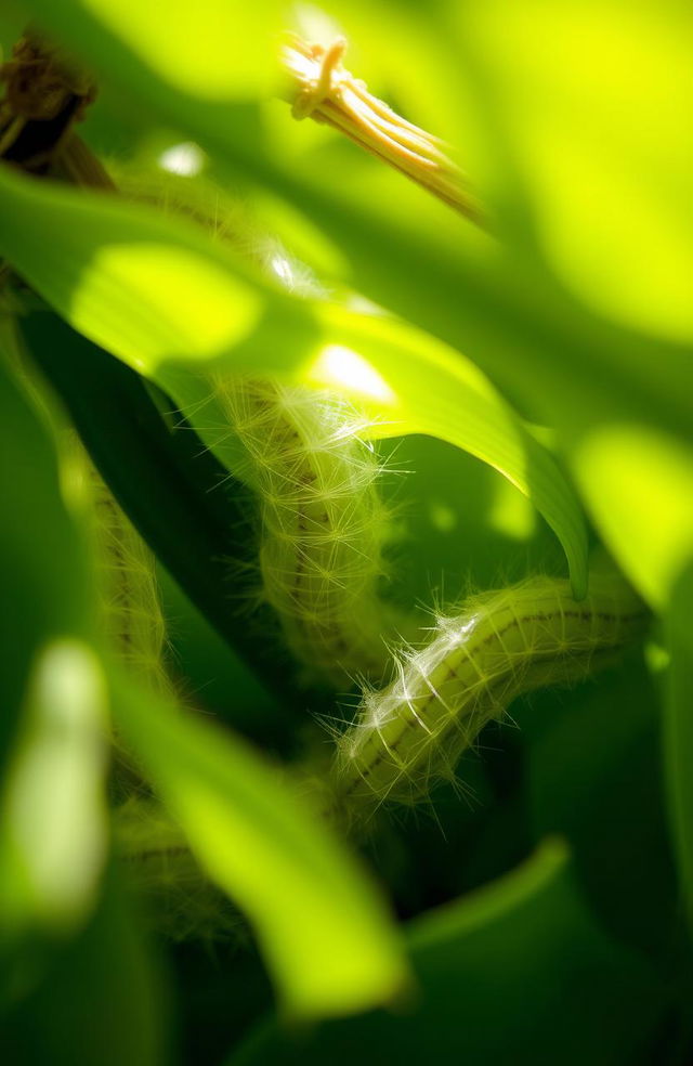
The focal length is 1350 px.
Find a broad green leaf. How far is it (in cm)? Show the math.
Location: (156, 477)
Edge pixels: (42, 311), (302, 701)
Apparent span = √((302 - 42)² + (701 - 311)²) = 469 px
Real span ≈ 3.7 cm
Distance = focal length × real span / apparent span = 1350 × 3.7 / 469 = 10.7 cm
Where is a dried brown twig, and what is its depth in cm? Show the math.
Location: (370, 121)
Edge pixels: (284, 50), (483, 217)
Apparent span = √((483 - 284)² + (217 - 50)²) = 260 px
Real span ≈ 1.7 cm
Distance = focal length × real span / apparent span = 1350 × 1.7 / 260 = 8.8 cm
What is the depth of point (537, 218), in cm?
6.9
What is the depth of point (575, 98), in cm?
6.7
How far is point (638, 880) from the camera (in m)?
0.099
